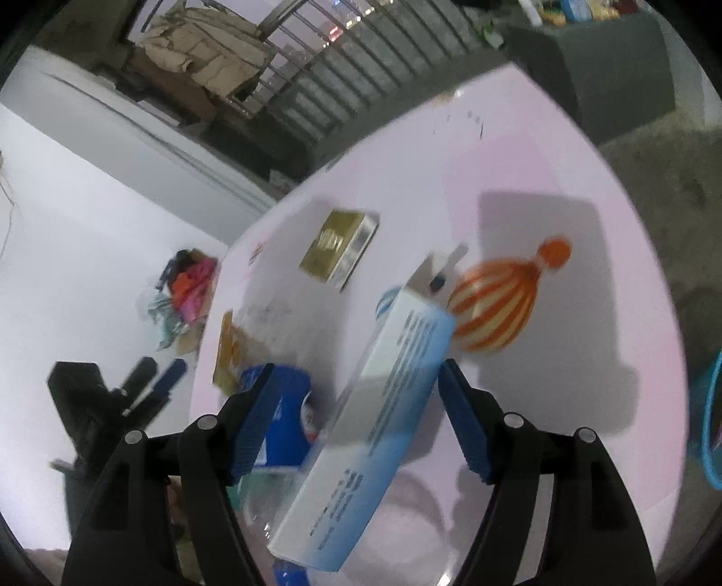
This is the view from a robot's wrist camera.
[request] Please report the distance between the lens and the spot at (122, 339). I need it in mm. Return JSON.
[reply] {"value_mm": 1065}
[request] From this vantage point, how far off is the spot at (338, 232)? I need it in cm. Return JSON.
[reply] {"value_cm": 25.3}
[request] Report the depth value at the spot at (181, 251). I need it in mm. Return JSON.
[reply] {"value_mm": 1143}
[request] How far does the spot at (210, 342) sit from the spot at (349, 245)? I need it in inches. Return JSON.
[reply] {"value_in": 14.0}
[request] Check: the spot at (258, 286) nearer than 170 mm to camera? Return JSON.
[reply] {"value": false}
